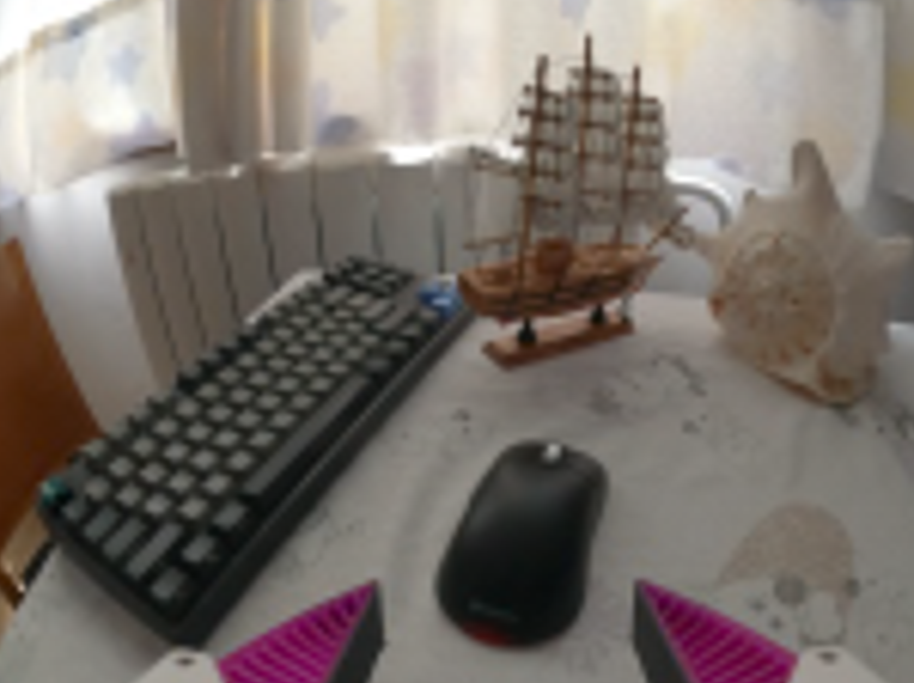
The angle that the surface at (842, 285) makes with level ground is 66°.
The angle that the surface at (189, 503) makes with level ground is 6°.
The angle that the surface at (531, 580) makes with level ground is 16°.
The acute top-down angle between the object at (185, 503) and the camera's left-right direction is 64°.
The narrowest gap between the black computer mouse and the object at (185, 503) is 3.1 inches.
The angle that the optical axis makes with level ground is 29°.
